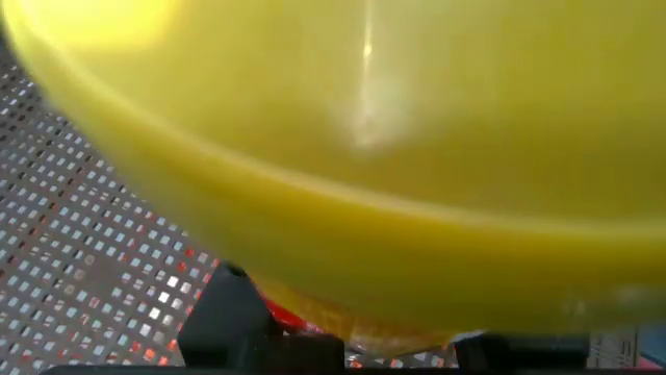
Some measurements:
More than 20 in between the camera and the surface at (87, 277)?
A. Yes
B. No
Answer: B.
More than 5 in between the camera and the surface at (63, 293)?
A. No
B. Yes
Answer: B.
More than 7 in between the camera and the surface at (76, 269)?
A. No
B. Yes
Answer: B.
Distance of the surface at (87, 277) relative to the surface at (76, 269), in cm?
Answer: 1.0 cm.
